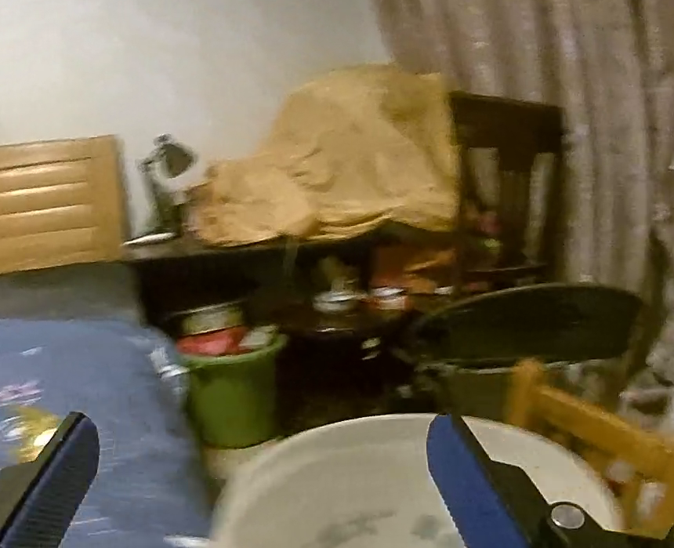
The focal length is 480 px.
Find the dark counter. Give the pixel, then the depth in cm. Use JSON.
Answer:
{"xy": [233, 252], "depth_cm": 135.9}

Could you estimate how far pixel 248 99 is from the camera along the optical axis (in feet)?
6.783

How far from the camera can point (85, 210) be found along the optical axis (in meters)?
1.753

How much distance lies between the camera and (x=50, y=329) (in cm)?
77.5

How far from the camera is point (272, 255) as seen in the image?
1464 millimetres

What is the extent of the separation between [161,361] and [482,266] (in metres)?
0.871

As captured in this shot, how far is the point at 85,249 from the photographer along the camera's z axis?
1747 millimetres

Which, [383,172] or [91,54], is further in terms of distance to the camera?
[91,54]

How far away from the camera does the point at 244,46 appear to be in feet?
6.650

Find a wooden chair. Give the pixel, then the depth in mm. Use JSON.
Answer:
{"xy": [607, 442], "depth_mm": 381}

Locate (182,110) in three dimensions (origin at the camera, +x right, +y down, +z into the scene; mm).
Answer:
(-659, -725, 1948)

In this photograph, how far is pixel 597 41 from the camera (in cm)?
97.7

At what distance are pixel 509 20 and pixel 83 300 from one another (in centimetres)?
157.6

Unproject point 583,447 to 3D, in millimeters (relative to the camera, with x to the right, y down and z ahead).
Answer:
(255, 170, 418)

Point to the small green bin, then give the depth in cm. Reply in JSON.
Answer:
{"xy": [237, 393], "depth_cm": 132.4}

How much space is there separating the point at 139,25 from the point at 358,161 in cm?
120.7

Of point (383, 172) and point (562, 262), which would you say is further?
point (383, 172)

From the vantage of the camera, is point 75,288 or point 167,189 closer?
point 75,288

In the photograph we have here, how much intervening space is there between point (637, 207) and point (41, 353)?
50.21 inches

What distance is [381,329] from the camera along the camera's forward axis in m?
1.105
